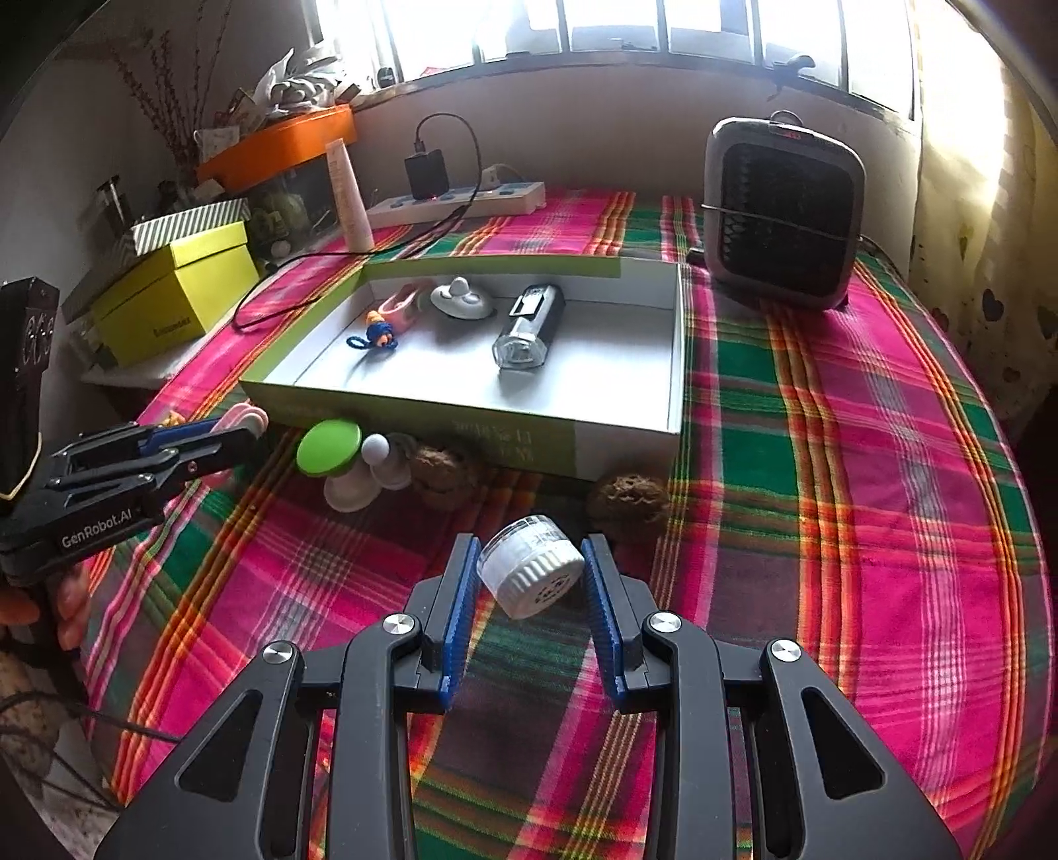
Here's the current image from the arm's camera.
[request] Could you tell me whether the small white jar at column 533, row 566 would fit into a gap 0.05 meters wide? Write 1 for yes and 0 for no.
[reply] 1
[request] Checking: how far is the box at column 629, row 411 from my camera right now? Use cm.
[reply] 18.9
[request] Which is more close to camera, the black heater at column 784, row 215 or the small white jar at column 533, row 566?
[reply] small white jar
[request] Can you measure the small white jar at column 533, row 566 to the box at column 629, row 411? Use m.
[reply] 0.110
